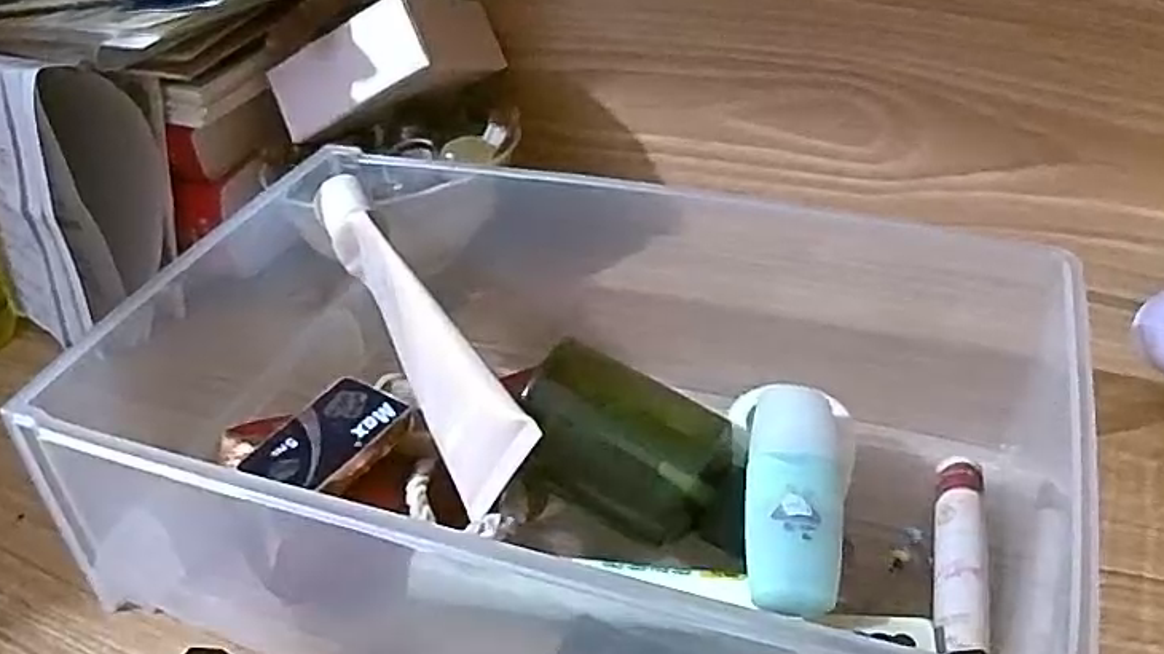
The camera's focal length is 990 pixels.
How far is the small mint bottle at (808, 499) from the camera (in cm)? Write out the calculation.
Actual span ≈ 2.6 cm
Opposite edges: (743, 505), (845, 497)
Span in pixels = sqrt((845 - 743)^2 + (505 - 497)^2) = 102 px
Distance from the camera = focal length * actual span / span in pixels = 990 * 2.6 / 102 = 25.2 cm
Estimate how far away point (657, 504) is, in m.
0.254
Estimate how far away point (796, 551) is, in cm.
22.9
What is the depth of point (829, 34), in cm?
35.6
